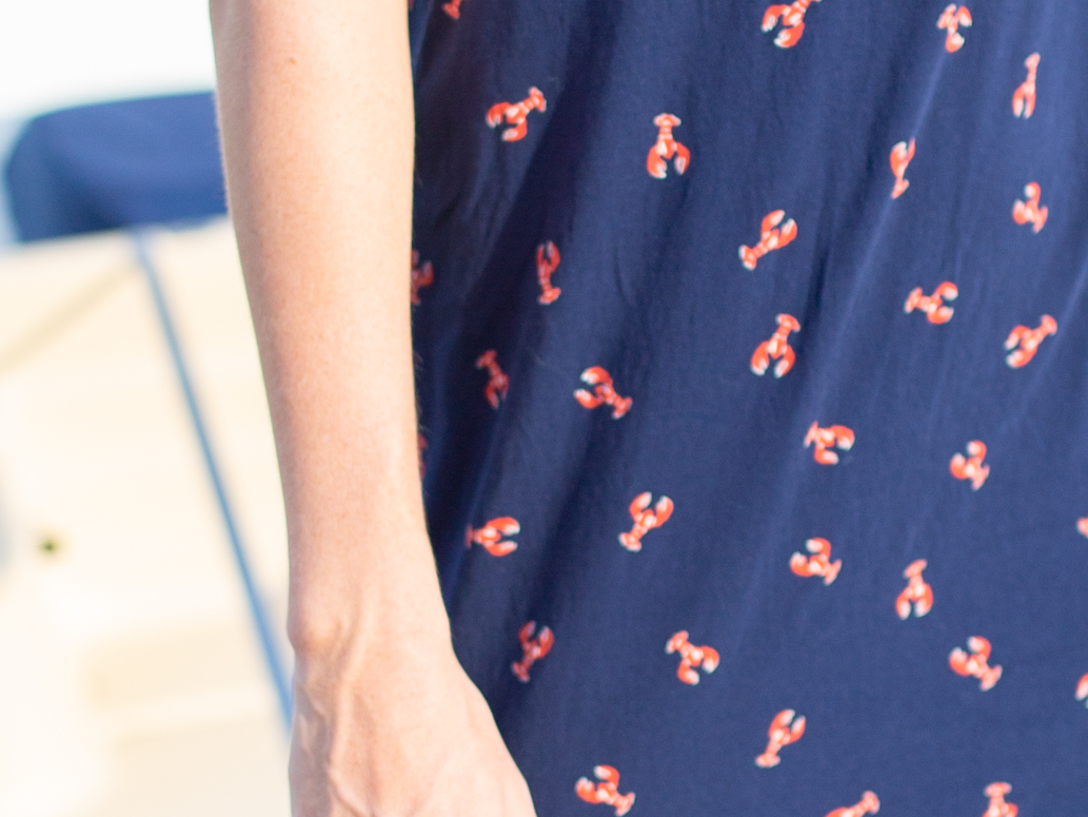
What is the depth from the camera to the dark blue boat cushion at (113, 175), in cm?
303.5
